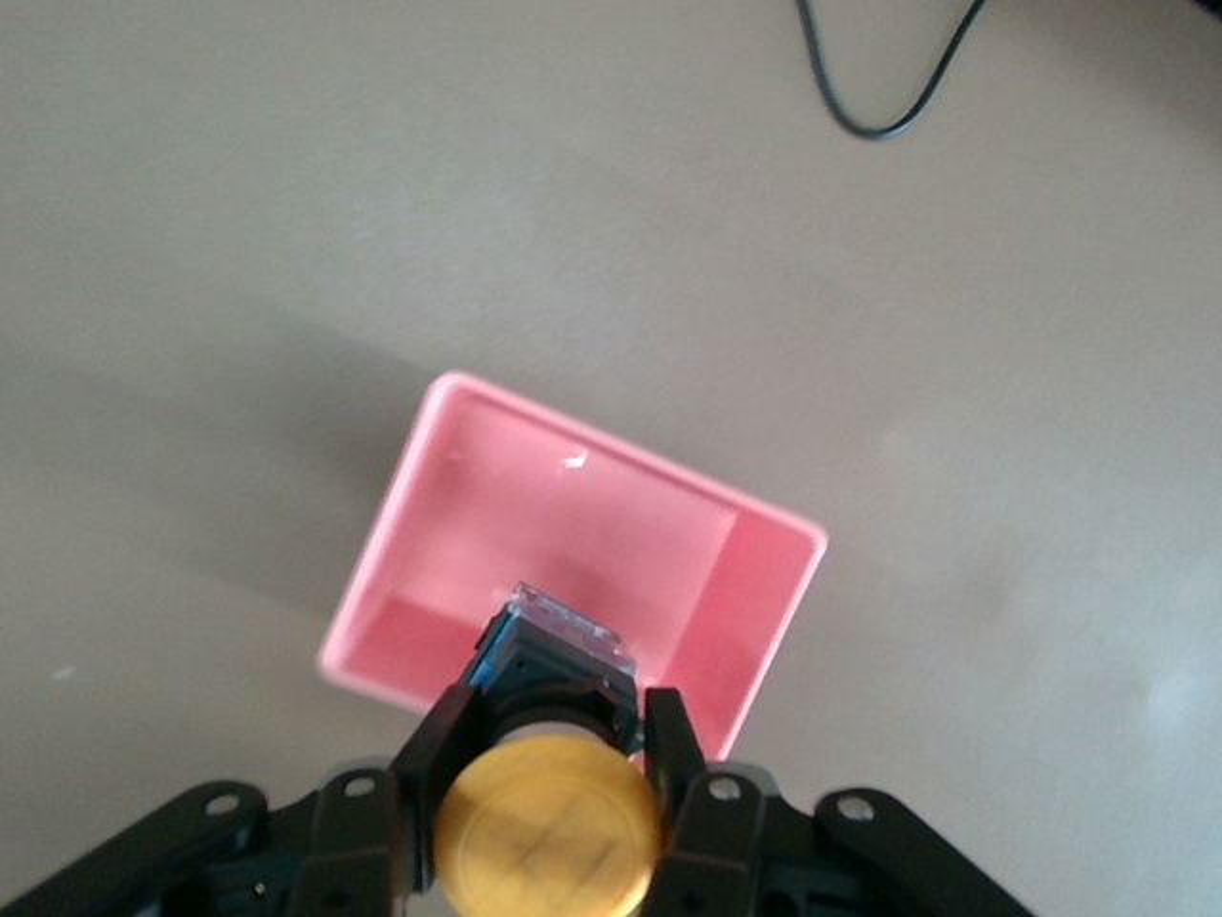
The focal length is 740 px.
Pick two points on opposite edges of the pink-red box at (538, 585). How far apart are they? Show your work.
True size ≈ 14.2 cm
Edge pixels: (377, 519), (762, 678)
Size in the image = √((762 - 377)² + (678 - 519)²) = 417 px
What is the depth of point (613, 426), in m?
0.311
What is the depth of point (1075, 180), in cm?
32.4
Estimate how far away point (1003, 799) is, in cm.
36.6
